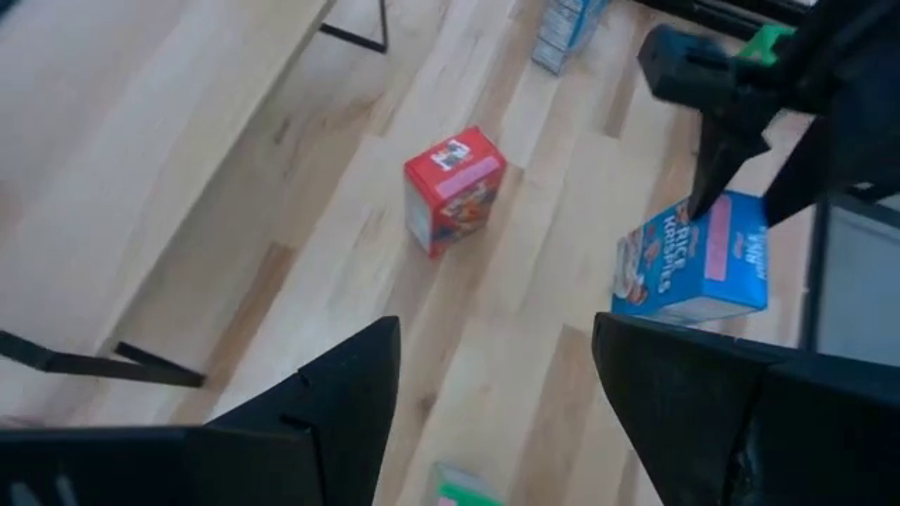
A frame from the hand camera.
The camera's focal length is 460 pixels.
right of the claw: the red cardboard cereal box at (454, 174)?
no
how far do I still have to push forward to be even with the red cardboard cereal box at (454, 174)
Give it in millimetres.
254 millimetres
